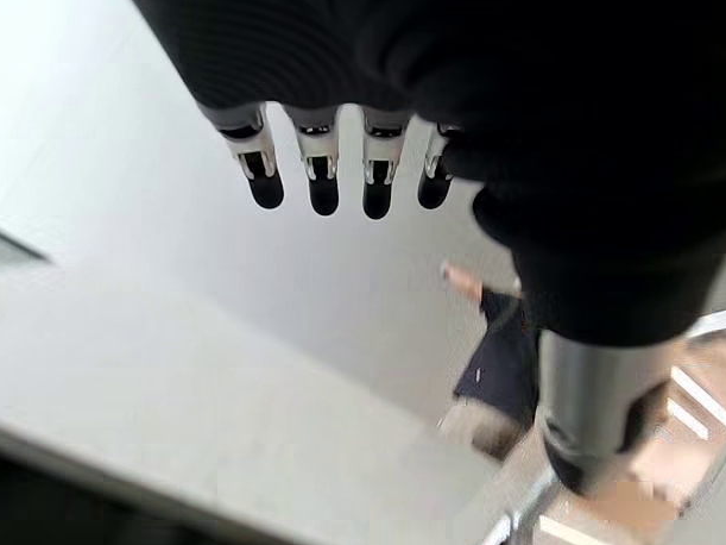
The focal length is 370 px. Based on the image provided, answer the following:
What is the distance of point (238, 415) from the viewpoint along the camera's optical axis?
1.857ft

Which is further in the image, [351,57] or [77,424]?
[77,424]

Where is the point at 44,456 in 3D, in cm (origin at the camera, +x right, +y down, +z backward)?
(-25.7, 14.9, -29.8)

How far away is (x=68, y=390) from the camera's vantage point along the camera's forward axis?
388 mm

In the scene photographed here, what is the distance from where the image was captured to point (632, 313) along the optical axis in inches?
2.33

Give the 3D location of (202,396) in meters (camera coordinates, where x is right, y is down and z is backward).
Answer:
(-0.240, 0.187, -0.555)

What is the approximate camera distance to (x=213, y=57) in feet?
0.221

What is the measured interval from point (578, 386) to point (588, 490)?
51mm

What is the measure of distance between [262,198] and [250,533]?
344 mm

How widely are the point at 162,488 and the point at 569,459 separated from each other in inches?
15.09

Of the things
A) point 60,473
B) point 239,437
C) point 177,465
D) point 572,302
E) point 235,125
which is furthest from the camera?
point 239,437

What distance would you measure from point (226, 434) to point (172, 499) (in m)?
0.155

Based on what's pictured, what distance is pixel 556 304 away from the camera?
0.212 feet

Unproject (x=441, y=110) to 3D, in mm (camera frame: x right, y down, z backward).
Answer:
(12, -24, -56)

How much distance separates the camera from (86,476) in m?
0.305

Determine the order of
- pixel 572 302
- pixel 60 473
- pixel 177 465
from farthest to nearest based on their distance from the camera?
1. pixel 177 465
2. pixel 60 473
3. pixel 572 302

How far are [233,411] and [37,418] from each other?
0.269 m

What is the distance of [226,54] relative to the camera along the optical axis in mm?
66

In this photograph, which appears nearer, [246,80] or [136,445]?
[246,80]

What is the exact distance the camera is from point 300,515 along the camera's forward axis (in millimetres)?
431

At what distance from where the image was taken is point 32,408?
0.338 metres

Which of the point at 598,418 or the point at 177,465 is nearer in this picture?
the point at 598,418

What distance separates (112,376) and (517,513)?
48.6 cm
